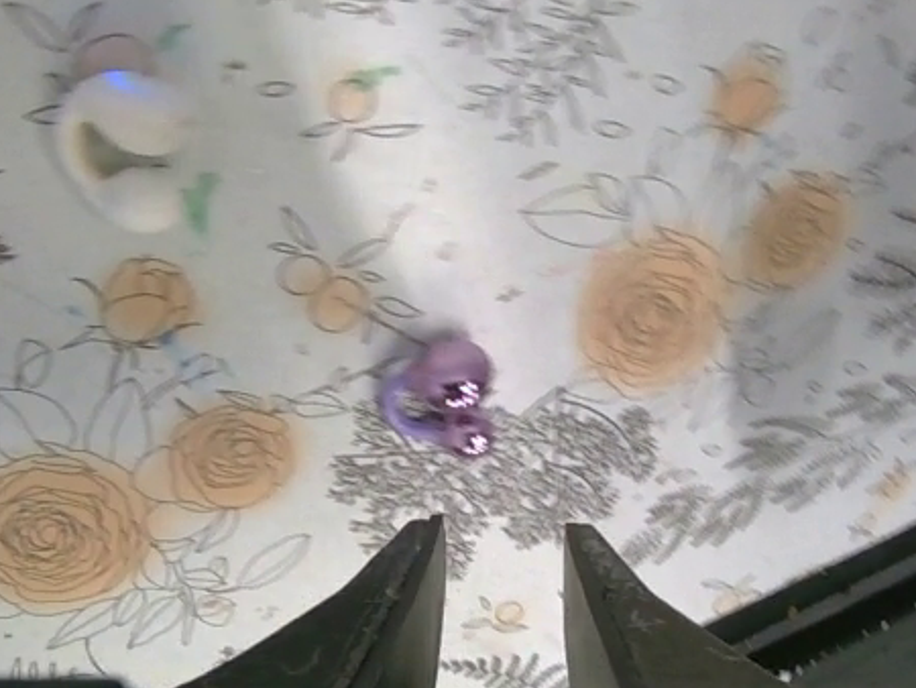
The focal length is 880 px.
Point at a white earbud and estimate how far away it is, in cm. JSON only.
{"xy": [129, 104], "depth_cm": 14.9}
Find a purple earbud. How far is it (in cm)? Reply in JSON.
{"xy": [446, 379], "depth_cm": 20.4}
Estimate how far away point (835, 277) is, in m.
0.231
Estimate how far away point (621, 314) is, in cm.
21.4
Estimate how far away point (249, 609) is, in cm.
21.6
